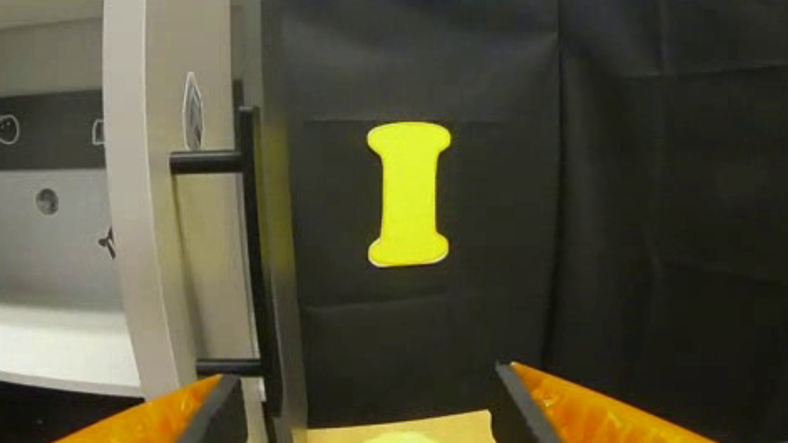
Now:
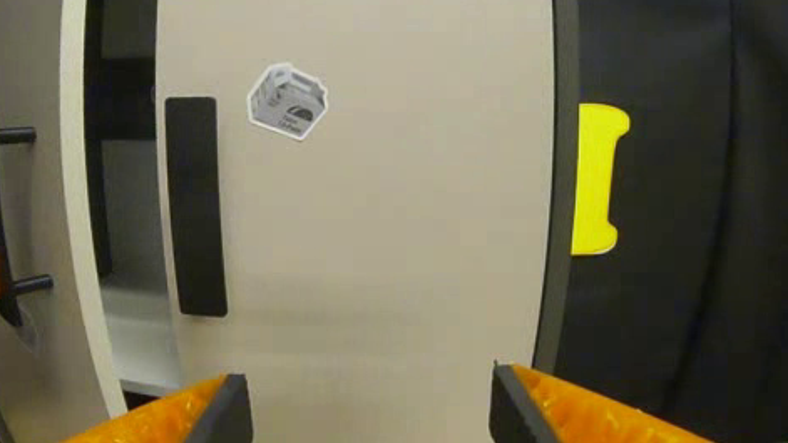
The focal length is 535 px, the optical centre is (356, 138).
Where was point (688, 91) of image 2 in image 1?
[516, 103]
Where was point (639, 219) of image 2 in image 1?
[471, 228]
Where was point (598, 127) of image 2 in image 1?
[411, 144]
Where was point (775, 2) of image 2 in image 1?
[600, 12]
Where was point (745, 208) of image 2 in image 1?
[581, 211]
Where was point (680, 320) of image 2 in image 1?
[532, 322]
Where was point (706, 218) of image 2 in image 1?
[545, 223]
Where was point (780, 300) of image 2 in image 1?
[626, 297]
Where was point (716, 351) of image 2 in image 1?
[573, 351]
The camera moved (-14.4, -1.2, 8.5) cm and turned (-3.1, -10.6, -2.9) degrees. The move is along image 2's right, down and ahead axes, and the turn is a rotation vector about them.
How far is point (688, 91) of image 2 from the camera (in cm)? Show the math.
In image 1: (516, 103)
Lens distortion: too large to triangulate
Depth ≈ 98.7 cm
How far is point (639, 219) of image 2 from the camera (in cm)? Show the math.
In image 1: (471, 228)
Lens distortion: too large to triangulate
Depth ≈ 99.6 cm
